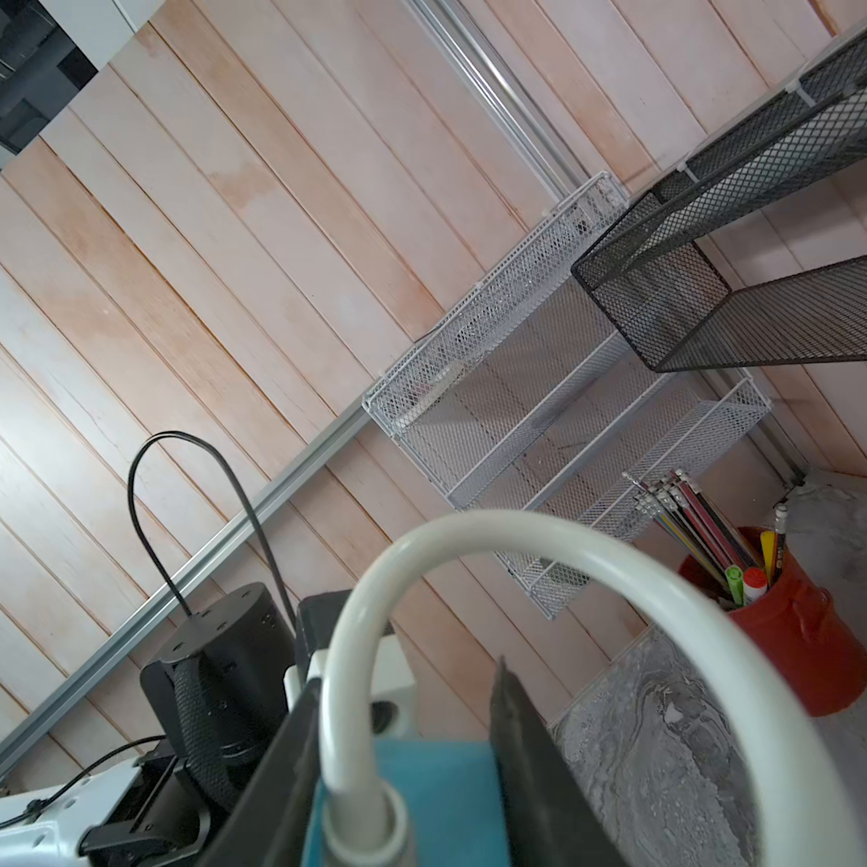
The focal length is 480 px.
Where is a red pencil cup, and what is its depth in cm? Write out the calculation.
Position in the image: (791, 621)
Endpoints: (768, 591), (856, 699)
Span in pixels = sqrt((856 - 768)**2 + (699 - 591)**2) = 139 px
Physical span ~ 11.0 cm
Depth = focal length * physical span / span in pixels = 480 * 11.0 / 139 = 38.0 cm
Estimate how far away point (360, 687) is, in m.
0.071
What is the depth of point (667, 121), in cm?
45.9
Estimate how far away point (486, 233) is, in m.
0.607
